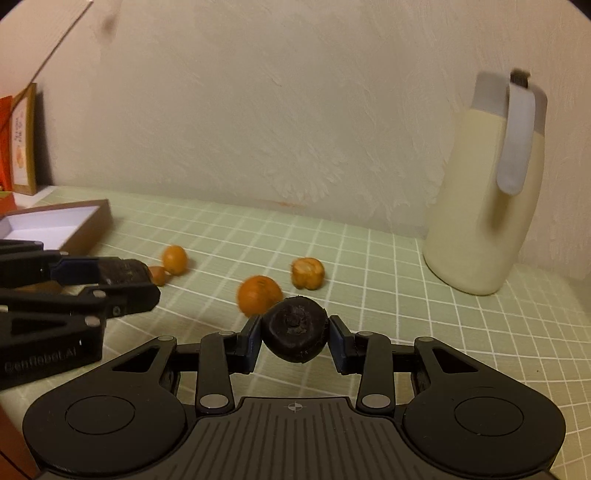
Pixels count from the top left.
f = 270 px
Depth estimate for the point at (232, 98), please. The distance from the camera to the point at (232, 98) is 0.39 meters.
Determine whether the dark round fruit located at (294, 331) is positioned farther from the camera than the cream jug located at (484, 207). no
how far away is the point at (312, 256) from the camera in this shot The point at (312, 256) sits 0.35 meters from the camera.
